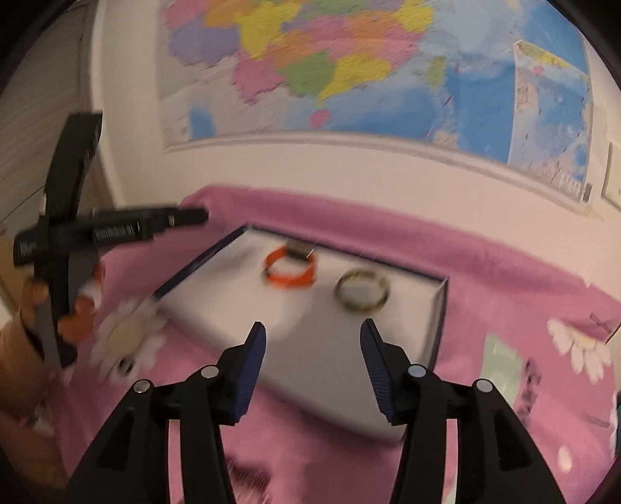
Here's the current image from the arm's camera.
the surface at (424, 270) camera range (millimetres) = 251
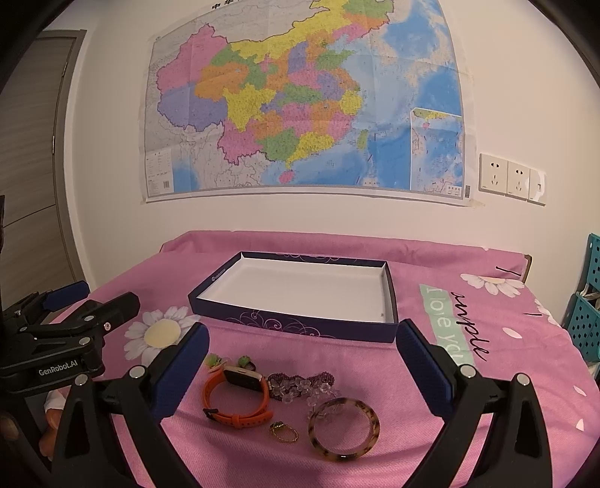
the surface at (160, 221) camera range (millimetres) = 646
